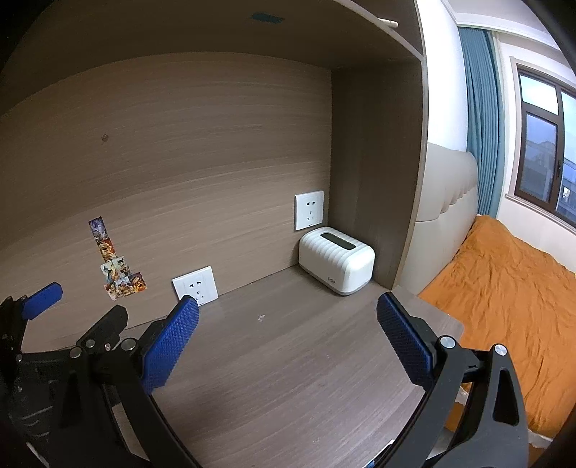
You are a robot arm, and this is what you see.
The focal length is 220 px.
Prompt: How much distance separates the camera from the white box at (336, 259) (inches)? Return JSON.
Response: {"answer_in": 17.4}

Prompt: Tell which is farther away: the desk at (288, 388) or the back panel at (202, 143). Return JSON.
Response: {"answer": "back panel"}

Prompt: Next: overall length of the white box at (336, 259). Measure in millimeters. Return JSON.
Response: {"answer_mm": 188}

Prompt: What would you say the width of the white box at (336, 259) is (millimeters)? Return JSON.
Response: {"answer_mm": 124}

